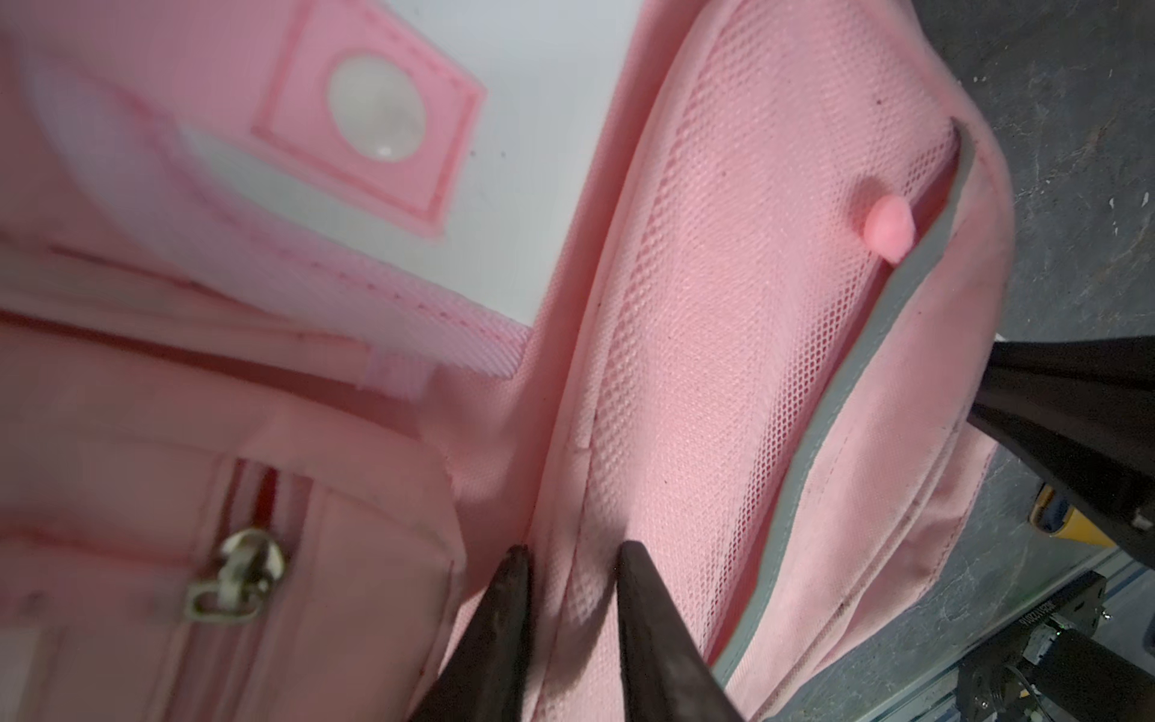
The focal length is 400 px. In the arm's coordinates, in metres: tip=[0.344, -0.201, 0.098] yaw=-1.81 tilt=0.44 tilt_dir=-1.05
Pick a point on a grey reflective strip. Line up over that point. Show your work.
Grey reflective strip: at (912, 272)
Spot straight below the gripper: (573, 576)
Gap right in the image ≈ 0.106 m
Gap up in the image ≈ 0.065 m
Image right, in the arm's axes = (cos(yaw), sin(yaw)) = (cos(-1.81), sin(-1.81)) = (-0.237, -0.972)
Image up, in the arm's axes = (-sin(yaw), cos(yaw)) = (0.972, -0.237)
Move = gap right × image right + gap up × image up = 0.106 × (-0.237, -0.972) + 0.065 × (0.972, -0.237) = (0.038, -0.118) m
Target = tip + move = (0.344, -0.201) + (0.038, -0.118) = (0.382, -0.319) m
Distance to move = √(0.038² + (-0.118)²) = 0.124 m
Lined up before moving (within 0.02 m)? 0.124 ≥ 0.02, so no
